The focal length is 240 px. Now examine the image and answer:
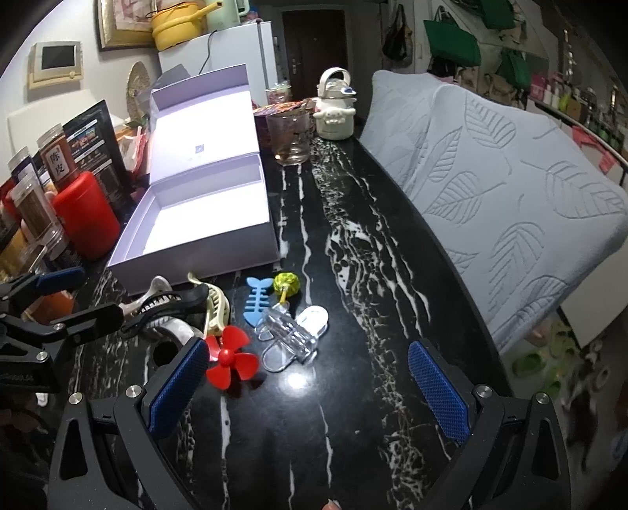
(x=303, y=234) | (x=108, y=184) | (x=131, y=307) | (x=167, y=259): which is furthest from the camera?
(x=108, y=184)

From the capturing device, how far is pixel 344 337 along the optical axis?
0.708 feet

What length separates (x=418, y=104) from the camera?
547 millimetres

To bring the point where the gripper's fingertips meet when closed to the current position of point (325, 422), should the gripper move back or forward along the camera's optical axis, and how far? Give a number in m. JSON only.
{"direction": "forward", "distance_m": 0.036}

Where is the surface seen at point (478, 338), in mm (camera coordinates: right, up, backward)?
(173, -72, -195)

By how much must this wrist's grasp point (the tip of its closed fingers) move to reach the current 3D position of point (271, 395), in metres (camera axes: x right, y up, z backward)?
(-0.034, -0.072, -0.054)

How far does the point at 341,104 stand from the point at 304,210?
0.338m

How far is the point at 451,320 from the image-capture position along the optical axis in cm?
21.4

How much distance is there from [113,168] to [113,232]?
146 millimetres

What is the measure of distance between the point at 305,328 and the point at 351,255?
0.109m

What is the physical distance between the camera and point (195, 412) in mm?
171

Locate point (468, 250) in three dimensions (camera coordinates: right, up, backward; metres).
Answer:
(0.264, 0.029, -0.337)

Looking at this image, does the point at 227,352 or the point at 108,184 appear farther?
the point at 108,184

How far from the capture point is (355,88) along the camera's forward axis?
2.842 meters

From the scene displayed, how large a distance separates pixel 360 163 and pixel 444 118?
0.680 ft

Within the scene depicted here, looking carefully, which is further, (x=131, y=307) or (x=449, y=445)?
(x=131, y=307)

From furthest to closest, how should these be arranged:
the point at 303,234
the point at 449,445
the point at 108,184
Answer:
the point at 108,184
the point at 303,234
the point at 449,445

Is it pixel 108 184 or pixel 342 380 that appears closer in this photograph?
pixel 342 380

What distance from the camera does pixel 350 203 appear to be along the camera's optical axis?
1.174ft

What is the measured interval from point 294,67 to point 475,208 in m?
3.722

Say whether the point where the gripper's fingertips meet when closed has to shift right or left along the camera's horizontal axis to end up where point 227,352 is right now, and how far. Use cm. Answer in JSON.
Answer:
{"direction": "left", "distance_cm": 6.8}

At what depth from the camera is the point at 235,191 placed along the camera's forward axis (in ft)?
1.333

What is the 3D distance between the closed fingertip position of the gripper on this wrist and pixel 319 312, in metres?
0.105

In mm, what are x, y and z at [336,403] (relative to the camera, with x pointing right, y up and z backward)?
(22, -111, -175)

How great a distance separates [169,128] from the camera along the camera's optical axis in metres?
0.386

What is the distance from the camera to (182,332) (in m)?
0.192

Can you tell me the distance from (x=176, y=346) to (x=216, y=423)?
79 mm
